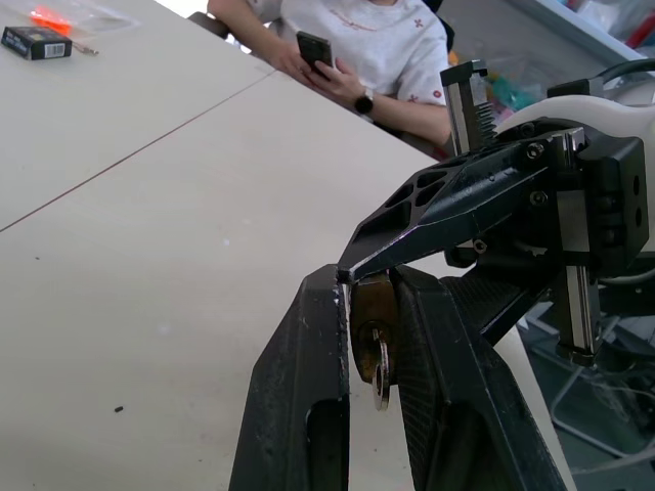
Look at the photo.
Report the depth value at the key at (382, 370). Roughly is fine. ~3 inches.
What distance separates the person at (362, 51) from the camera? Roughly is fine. ~36 inches.
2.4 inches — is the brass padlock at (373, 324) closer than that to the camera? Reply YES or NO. NO.
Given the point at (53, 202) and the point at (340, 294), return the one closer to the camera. The point at (340, 294).
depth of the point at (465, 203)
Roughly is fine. ~4 inches.
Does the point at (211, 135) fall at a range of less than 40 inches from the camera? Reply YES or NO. YES.
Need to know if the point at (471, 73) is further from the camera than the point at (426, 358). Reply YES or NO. YES.
